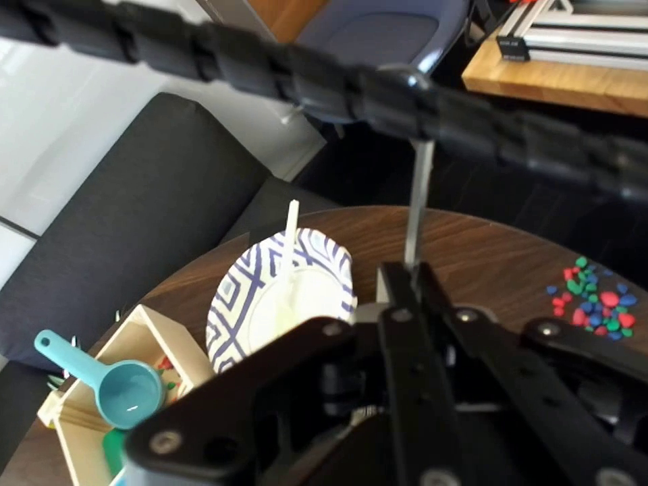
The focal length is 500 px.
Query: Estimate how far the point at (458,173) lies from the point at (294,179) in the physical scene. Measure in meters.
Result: Looks like 0.739m.
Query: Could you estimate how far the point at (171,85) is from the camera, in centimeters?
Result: 159.5cm, roughly.
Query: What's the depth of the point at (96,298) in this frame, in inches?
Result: Estimated at 56.7in.
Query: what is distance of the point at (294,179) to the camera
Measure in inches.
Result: About 82.8in.
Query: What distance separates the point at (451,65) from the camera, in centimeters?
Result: The depth is 181.2cm.
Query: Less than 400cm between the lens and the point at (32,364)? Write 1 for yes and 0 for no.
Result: 1
